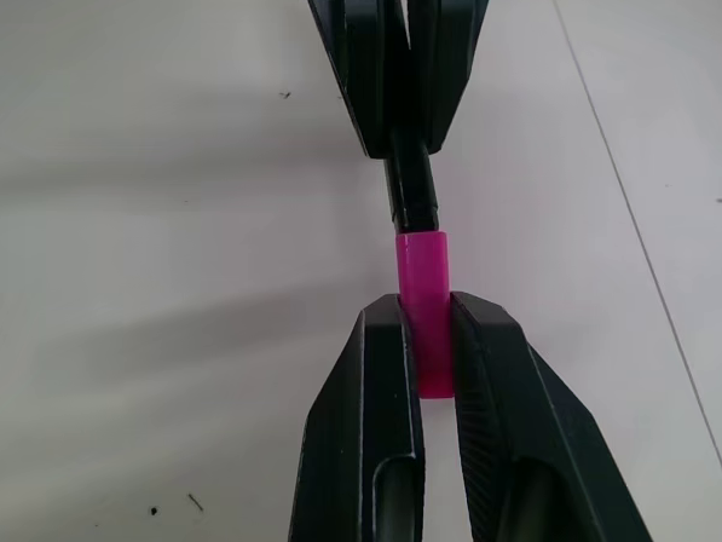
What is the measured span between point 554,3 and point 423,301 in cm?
18.9

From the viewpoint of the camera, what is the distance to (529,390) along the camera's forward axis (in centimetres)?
6.6

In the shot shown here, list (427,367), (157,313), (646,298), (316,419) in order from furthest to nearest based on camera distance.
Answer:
(646,298) → (157,313) → (427,367) → (316,419)

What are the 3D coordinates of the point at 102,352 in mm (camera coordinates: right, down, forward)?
(-67, 21, 120)

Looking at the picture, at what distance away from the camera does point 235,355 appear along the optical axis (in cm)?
13.2

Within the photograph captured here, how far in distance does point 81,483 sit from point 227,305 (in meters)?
0.056

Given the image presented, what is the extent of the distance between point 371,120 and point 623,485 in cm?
7.4

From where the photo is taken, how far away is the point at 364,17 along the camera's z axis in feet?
0.267

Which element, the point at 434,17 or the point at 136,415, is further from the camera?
the point at 136,415

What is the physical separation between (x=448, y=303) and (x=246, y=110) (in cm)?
9.6

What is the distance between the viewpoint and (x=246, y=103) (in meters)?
0.150

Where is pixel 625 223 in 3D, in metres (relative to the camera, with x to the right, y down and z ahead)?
(0.110, -0.020, 0.200)

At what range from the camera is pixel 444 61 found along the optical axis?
3.50 inches

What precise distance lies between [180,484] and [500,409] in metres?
0.092

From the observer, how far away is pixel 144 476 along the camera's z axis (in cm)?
11.7

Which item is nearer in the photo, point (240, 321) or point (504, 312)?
point (504, 312)

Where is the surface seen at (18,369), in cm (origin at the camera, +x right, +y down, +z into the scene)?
(-8.2, 2.4, 11.1)

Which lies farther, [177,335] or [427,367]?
[177,335]

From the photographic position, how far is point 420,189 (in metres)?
0.098

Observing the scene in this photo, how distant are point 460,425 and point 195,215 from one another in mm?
97

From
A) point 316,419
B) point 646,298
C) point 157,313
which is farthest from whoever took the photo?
point 646,298

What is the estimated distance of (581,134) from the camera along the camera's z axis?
0.200 m

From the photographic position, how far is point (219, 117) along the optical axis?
0.148 m
